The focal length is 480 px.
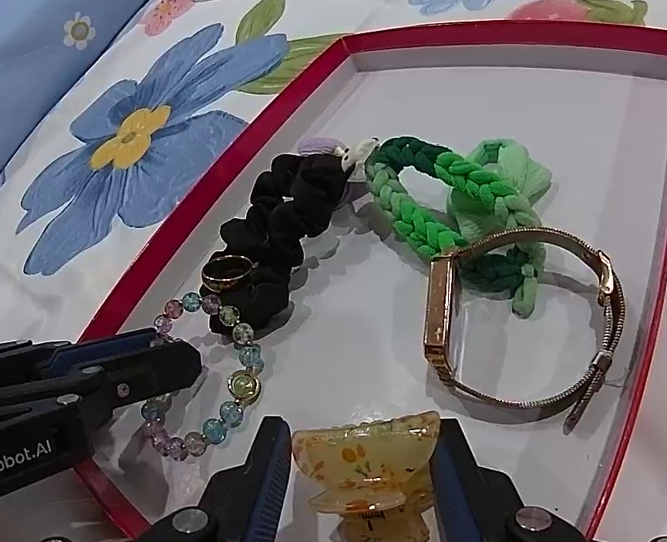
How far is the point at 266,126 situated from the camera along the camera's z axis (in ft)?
0.860

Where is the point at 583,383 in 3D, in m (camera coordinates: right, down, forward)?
(0.068, 0.030, 0.115)

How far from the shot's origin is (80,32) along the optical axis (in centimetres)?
49.2

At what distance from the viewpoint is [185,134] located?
321 millimetres

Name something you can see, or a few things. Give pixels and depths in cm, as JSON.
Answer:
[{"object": "amber clip", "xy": [368, 474], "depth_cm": 11.1}]

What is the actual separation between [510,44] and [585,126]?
0.075m

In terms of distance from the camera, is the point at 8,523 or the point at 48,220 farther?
the point at 48,220

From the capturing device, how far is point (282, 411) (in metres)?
0.163

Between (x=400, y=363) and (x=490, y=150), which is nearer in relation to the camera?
(x=400, y=363)

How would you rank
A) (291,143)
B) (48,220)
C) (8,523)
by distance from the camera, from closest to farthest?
(8,523) < (291,143) < (48,220)

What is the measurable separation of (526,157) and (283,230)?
102 millimetres

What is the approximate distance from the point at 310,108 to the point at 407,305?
16.2cm

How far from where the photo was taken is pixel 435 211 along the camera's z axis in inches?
7.53

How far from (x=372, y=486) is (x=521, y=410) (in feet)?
0.163

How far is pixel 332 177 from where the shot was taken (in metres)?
0.191

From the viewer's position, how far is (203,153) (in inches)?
11.67

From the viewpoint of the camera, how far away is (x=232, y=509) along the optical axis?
8.1 centimetres

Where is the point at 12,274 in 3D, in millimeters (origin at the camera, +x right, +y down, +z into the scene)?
(-261, -3, 322)
